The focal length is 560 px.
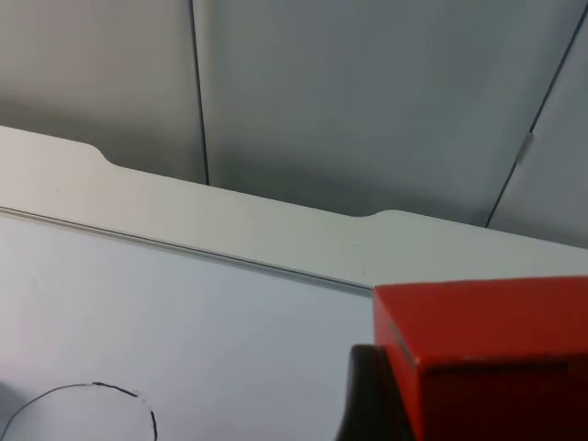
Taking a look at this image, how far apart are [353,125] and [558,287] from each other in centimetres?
58.3

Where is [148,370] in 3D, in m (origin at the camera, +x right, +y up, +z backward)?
(-0.140, -0.130, -0.545)

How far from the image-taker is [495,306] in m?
0.102

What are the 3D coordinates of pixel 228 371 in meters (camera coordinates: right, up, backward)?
(-0.064, -0.133, -0.551)

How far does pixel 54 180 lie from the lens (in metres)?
0.725

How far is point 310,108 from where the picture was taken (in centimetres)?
67.4

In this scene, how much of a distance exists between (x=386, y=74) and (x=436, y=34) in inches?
2.72

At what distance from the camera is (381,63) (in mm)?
605

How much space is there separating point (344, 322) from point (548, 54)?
13.29 inches

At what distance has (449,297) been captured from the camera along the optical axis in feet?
0.364

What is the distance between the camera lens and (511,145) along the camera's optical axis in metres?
0.643

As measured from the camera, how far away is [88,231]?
66.1cm

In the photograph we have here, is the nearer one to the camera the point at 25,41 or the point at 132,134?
the point at 25,41

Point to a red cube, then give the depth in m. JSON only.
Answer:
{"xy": [487, 349], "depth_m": 0.082}

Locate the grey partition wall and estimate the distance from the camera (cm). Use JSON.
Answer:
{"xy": [367, 92], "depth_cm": 63.6}

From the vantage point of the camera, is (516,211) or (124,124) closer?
(516,211)

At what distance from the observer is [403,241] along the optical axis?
0.692m

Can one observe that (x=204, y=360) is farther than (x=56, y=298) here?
No

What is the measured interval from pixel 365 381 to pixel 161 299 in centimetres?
52.9
